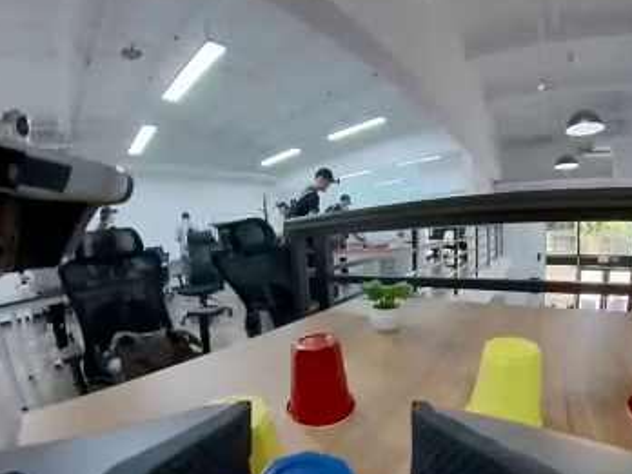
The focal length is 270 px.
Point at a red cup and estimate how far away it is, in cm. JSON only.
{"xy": [322, 382], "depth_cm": 25.0}
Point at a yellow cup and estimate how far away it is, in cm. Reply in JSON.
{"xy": [264, 436], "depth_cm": 14.2}
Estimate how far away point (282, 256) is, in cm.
126.5
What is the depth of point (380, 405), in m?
0.27
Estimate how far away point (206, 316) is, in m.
1.13
